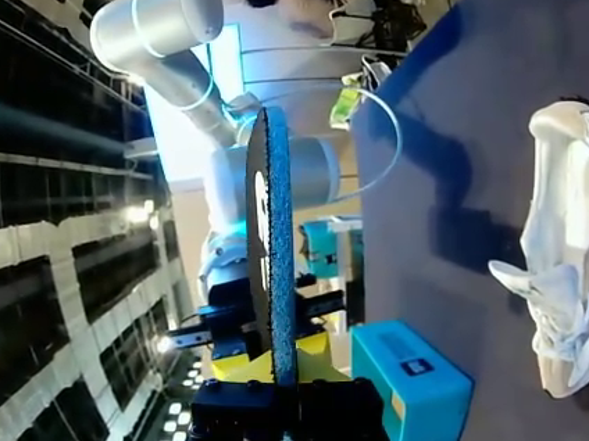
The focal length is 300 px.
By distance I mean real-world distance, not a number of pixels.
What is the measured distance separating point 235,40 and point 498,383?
1928 mm

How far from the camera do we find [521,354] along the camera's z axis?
0.28m

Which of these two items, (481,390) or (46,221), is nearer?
(481,390)

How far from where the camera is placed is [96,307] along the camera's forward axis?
13.082 feet

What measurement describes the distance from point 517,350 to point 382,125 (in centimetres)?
64.1

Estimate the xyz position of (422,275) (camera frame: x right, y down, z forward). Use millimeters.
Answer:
(287, 119, 602)

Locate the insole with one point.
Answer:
(270, 218)

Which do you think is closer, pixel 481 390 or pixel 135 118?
pixel 481 390

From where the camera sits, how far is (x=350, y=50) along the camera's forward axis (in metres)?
1.80

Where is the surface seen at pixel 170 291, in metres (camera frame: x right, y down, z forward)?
(-2.839, 1.608, 6.143)

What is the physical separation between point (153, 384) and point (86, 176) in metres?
4.42

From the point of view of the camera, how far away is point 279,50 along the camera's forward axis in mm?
1778

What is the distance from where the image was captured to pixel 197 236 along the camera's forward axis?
93.11 inches

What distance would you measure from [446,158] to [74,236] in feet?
16.33

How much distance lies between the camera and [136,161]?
5.54 m

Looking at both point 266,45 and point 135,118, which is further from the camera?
point 135,118

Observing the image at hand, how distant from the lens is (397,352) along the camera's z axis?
1.821ft

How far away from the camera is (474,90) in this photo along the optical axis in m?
0.36
